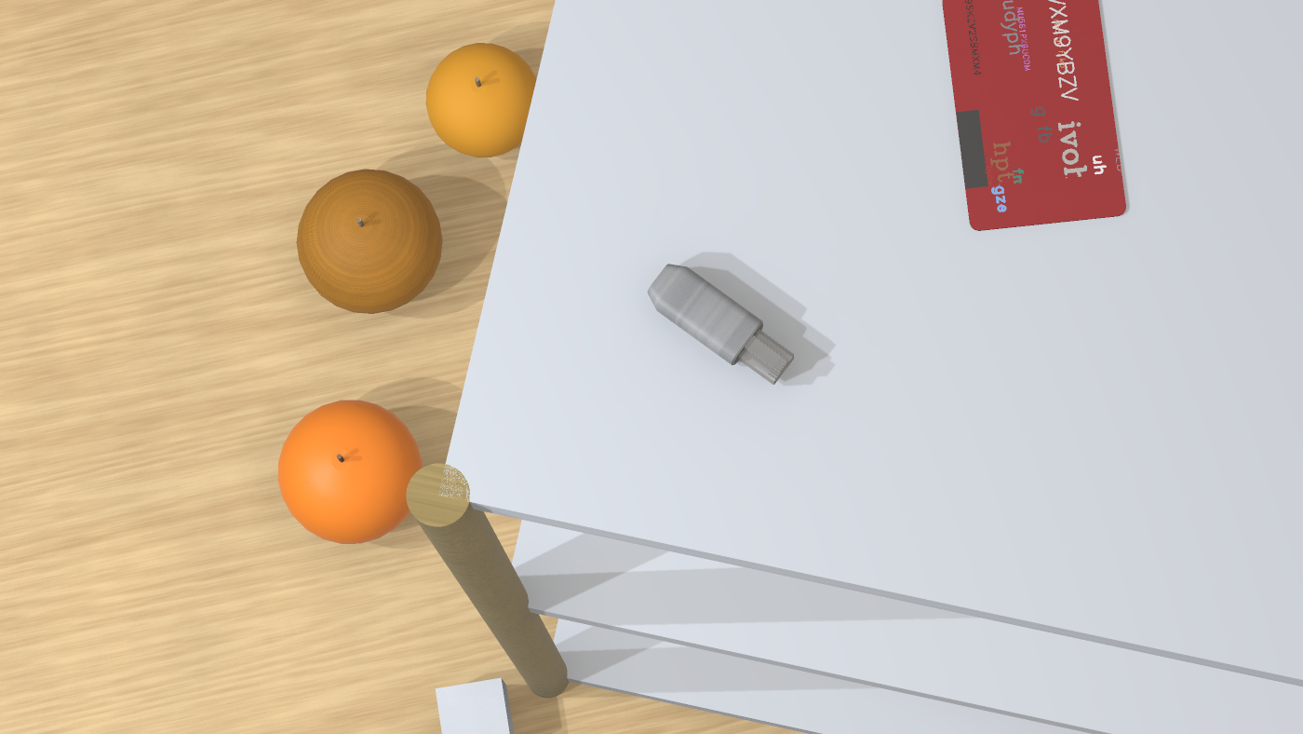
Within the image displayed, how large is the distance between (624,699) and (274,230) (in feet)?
1.02

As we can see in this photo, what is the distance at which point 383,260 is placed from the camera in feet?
5.25

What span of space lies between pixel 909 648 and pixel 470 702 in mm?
330

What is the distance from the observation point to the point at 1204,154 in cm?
108.3

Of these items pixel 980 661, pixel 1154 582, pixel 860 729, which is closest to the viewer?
pixel 1154 582

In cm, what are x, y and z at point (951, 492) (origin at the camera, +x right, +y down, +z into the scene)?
(10.1, 4.2, 106.2)

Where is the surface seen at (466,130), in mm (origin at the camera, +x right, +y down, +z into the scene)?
(-96, -122, 1630)

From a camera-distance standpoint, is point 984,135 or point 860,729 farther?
point 860,729

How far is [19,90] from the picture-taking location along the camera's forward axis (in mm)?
1692

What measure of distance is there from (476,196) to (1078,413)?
65.9cm

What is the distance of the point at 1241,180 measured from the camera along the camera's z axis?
108.1cm

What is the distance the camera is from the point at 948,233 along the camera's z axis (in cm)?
108.1

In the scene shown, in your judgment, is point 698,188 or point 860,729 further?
point 860,729

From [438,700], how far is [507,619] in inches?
11.07

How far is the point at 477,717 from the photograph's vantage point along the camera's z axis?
62.21 inches

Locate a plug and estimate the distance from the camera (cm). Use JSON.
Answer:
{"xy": [718, 321], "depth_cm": 106.5}

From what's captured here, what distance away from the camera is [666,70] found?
109.6 centimetres

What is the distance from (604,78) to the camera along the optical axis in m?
1.10
